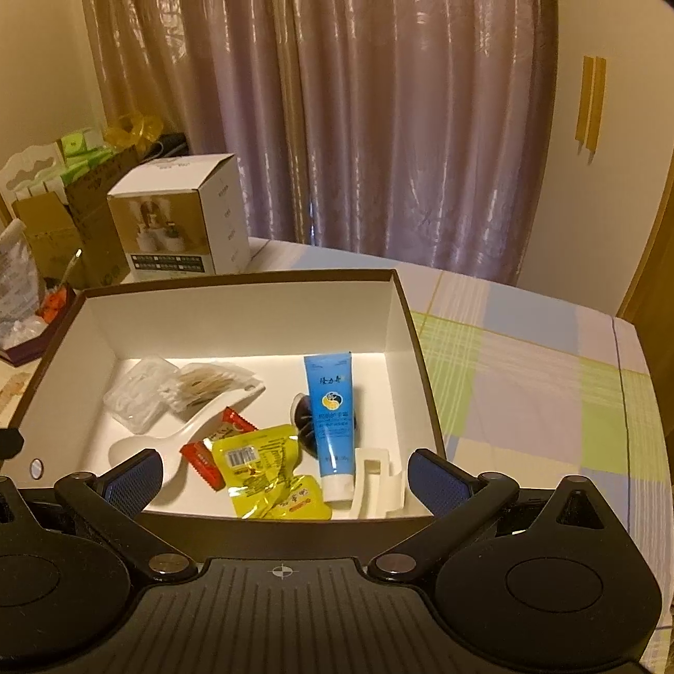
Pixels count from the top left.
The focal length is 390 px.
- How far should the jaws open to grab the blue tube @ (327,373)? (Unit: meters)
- Roughly 0.034 m
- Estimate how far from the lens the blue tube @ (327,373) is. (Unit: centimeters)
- Roughly 36.0 cm
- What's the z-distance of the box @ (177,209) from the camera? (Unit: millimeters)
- Roughly 411 mm
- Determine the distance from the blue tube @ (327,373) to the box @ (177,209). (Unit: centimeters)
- Roughly 25.0 cm
